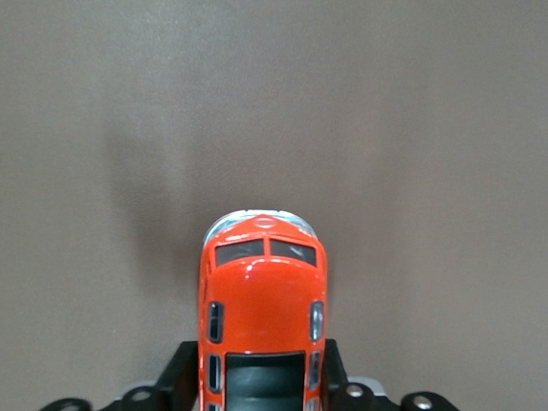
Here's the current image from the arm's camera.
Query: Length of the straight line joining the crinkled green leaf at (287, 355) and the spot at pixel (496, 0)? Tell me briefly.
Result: No crinkled green leaf in view, so I can't say.
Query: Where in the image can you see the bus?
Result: (263, 292)
